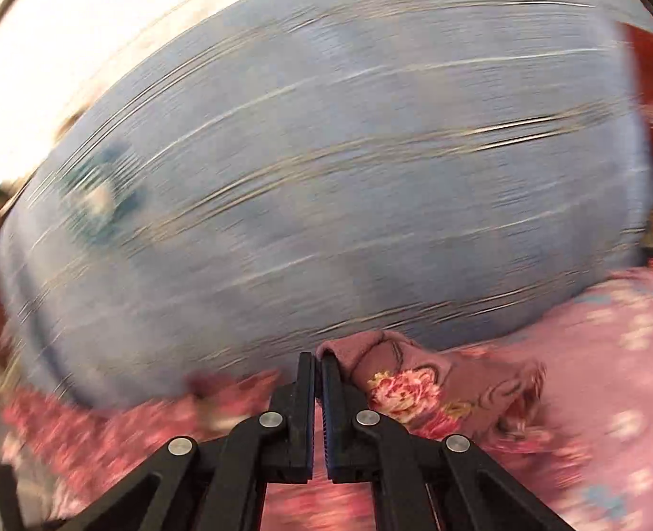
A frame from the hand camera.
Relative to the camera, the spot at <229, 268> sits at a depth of 273 mm.
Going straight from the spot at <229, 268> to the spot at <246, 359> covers 115 mm.
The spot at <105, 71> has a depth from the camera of 222 mm.
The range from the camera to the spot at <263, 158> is 234 mm.
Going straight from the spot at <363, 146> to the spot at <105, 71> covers 328 mm.
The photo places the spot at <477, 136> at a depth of 209 mm.
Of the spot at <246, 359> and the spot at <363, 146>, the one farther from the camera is the spot at <246, 359>.
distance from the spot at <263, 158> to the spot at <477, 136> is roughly 183 mm
